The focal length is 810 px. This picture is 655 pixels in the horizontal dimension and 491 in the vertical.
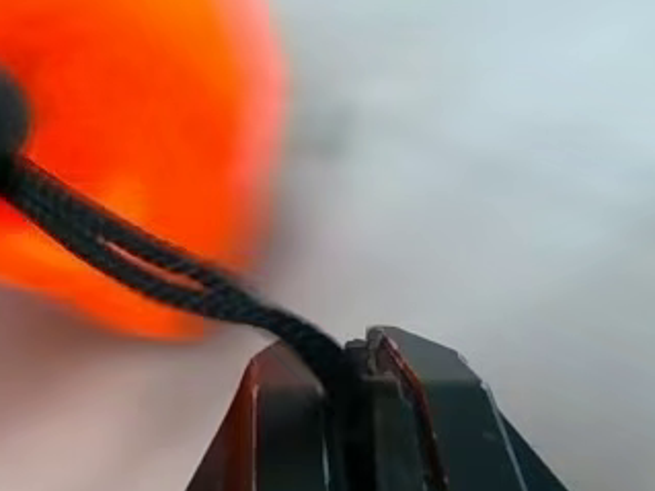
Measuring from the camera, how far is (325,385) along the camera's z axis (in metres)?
0.076

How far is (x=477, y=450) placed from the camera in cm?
6.8

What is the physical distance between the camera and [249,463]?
67 millimetres

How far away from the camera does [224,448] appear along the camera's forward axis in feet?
0.240

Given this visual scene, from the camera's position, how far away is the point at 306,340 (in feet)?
0.267

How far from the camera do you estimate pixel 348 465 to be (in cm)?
7.2

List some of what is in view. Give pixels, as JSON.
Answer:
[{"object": "thin dark drawstring cord", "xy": [148, 268]}]

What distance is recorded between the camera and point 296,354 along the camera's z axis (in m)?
0.081

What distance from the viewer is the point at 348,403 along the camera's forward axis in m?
0.077
